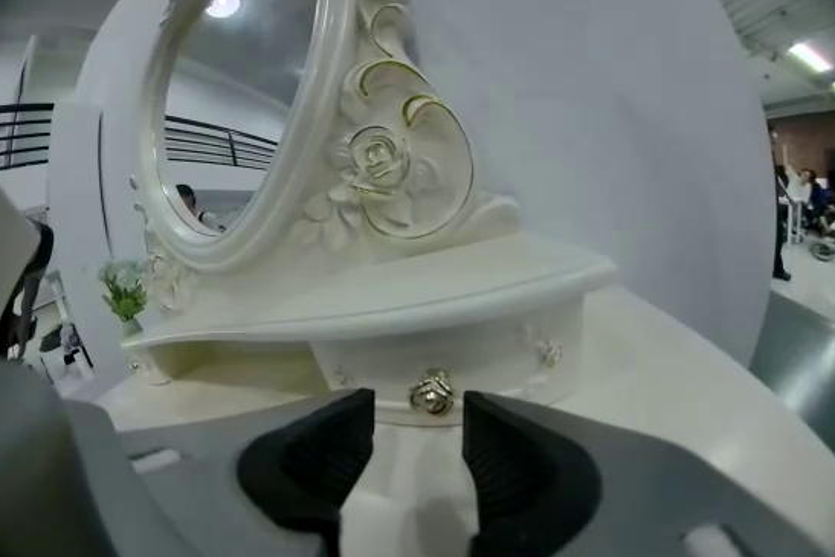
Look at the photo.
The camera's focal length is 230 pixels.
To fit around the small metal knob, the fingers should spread 2.6cm.
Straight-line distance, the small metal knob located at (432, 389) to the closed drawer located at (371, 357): 4.0cm.
